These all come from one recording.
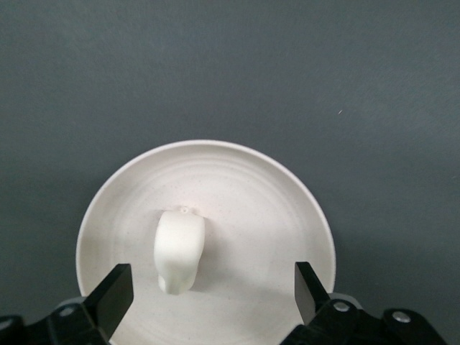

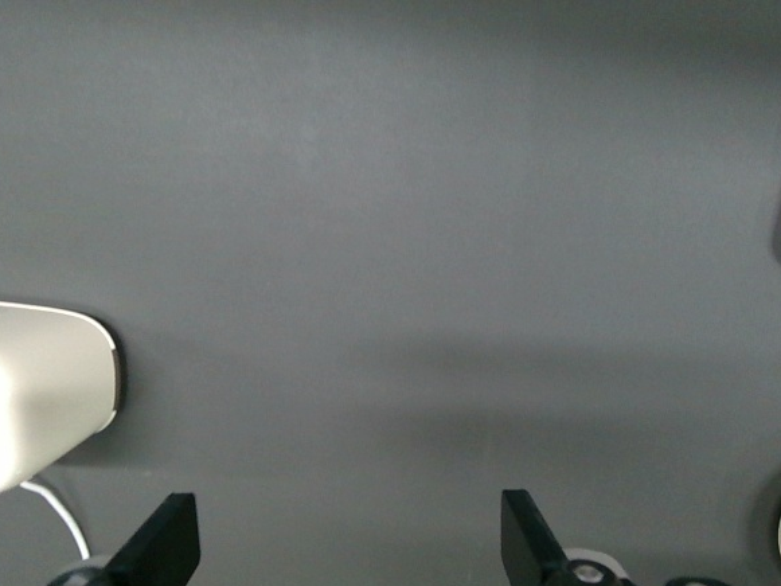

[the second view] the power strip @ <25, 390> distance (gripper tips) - 15 inches.
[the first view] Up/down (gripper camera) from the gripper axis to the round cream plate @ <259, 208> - Up.
